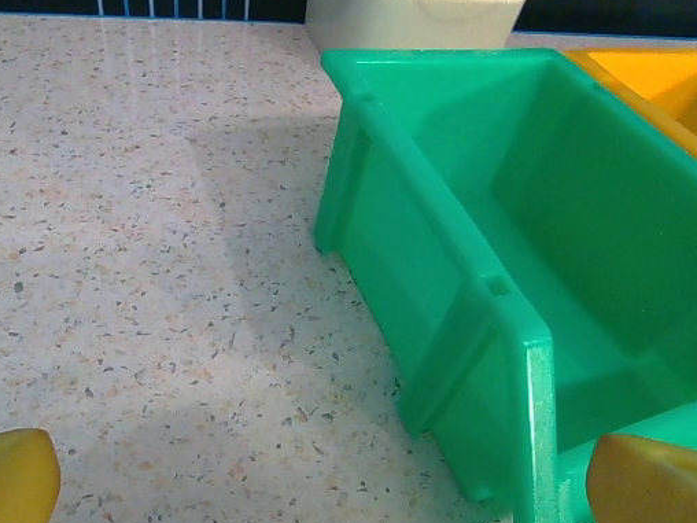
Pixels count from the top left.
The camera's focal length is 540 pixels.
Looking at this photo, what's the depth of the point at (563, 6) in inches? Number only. 20.5
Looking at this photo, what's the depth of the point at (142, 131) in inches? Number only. 11.1
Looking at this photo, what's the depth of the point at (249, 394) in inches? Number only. 7.4
